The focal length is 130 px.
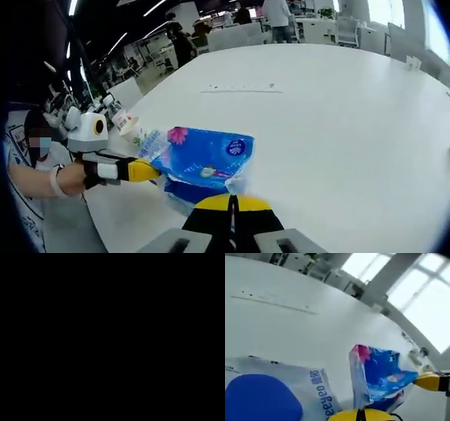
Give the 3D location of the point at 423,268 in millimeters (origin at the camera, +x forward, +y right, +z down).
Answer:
(1921, 1710, -1574)

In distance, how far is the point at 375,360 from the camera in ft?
0.520

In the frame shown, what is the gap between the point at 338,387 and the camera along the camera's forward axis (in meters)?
0.216

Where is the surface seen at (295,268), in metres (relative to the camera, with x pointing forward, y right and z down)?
(2.509, -1.006, -1.621)

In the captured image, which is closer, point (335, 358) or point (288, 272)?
point (335, 358)

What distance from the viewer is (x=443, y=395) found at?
56.2 cm

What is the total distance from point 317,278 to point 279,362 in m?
3.049

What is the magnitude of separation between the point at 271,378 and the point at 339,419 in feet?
0.385

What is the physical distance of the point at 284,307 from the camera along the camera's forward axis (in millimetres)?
332

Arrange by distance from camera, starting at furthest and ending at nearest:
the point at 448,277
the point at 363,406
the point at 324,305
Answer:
the point at 448,277
the point at 324,305
the point at 363,406

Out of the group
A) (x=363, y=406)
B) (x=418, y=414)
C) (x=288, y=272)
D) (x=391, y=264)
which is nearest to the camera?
(x=363, y=406)

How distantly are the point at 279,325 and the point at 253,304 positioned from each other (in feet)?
0.340

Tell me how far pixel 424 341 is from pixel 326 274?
102.79 inches

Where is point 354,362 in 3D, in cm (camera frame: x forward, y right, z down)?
(12.7, 1.7, 2.6)

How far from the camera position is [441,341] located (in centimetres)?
158.4

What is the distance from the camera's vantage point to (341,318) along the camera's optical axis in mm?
507

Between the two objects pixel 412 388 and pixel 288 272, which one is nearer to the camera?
pixel 412 388

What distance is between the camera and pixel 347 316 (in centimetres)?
57.6

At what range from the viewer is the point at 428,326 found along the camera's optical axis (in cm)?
180.9

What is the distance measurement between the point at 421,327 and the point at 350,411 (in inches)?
92.76

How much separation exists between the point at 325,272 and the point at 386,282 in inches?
56.75

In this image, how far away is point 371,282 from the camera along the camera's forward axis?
112.07 inches

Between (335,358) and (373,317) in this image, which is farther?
(373,317)
